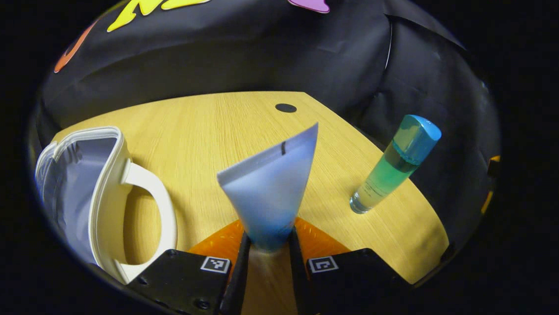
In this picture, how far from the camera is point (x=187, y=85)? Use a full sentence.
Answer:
Seen from the camera, point (x=187, y=85) lies at a depth of 34.2 cm.
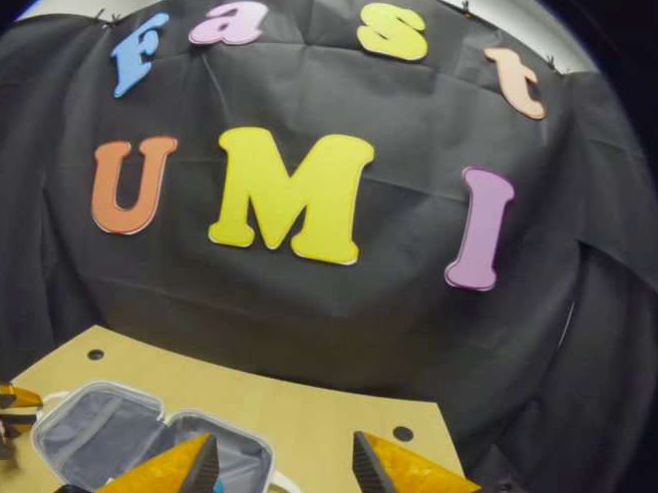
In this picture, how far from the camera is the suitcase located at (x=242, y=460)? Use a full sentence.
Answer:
Seen from the camera, the suitcase located at (x=242, y=460) lies at a depth of 46.0 cm.
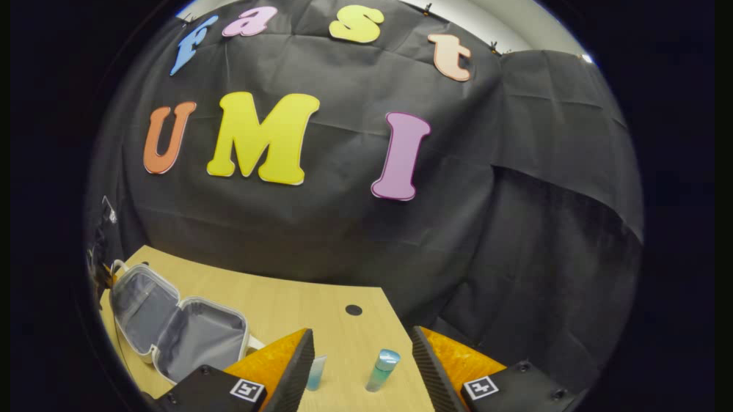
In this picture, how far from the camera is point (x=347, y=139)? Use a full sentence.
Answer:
Seen from the camera, point (x=347, y=139) lies at a depth of 72.8 cm.
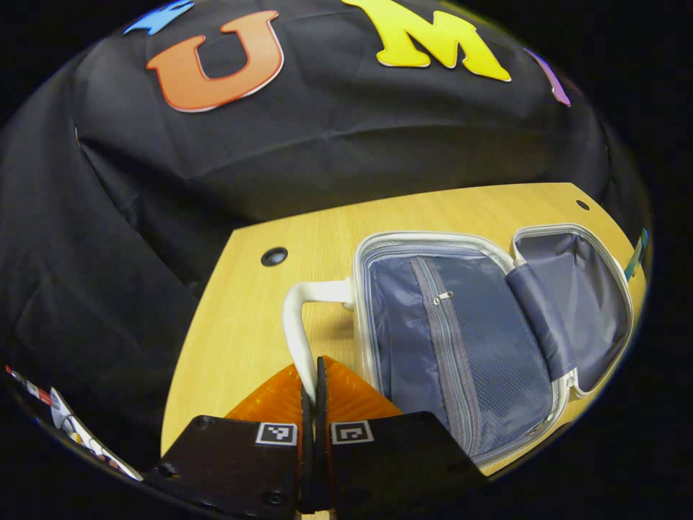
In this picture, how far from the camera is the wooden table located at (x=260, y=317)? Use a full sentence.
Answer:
Seen from the camera, the wooden table located at (x=260, y=317) lies at a depth of 29.0 cm.
